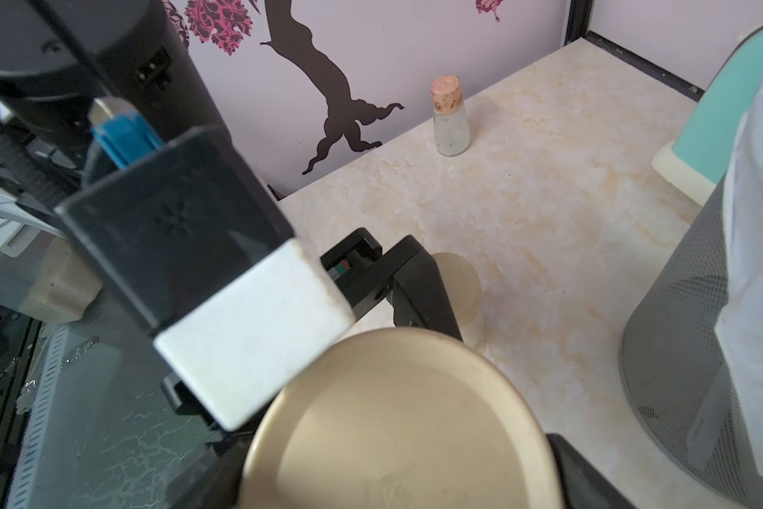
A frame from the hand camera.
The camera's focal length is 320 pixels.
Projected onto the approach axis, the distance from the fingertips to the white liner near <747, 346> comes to five centimetres.
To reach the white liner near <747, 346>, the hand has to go right.
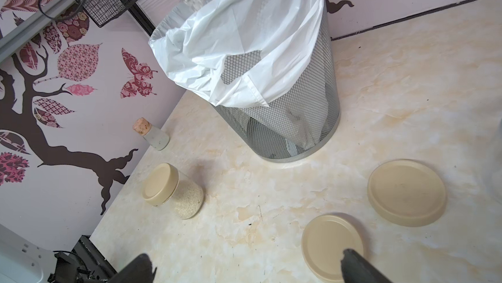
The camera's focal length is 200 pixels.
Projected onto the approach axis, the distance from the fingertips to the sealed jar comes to twenty-five centimetres.
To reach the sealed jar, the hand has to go left.
